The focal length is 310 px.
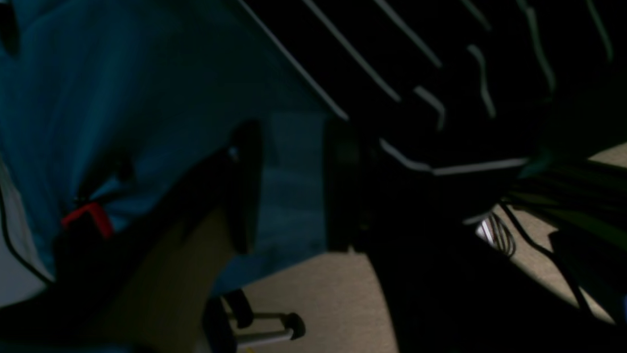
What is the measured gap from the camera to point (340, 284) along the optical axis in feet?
3.408

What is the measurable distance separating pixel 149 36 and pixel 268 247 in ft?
0.486

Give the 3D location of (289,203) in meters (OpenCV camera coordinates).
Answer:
(-0.014, 0.016, 0.185)

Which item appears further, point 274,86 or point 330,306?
point 330,306

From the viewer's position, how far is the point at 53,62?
194 mm

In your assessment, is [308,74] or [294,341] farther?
[294,341]

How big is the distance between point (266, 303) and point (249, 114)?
103.5 cm

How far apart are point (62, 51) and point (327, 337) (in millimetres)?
1108

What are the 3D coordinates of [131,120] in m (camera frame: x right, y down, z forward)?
(-0.117, -0.036, 0.192)

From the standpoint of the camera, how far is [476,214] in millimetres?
164

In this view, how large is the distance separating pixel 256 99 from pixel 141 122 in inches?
3.06

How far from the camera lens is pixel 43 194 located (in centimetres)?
20.8

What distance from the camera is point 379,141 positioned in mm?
172

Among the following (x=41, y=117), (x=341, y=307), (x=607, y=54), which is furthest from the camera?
(x=341, y=307)

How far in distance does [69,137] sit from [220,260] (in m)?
0.179

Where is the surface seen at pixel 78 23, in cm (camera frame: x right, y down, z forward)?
(-14.9, -9.7, 18.7)

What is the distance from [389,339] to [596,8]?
1.108 m

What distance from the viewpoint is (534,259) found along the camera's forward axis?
86.2 centimetres

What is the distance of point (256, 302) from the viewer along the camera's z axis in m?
1.094

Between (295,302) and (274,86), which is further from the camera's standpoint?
(295,302)

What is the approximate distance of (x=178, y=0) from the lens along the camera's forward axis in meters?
0.175

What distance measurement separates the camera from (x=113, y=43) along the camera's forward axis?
18.6 cm

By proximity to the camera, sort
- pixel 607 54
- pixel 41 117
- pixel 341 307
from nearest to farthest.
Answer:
pixel 607 54, pixel 41 117, pixel 341 307
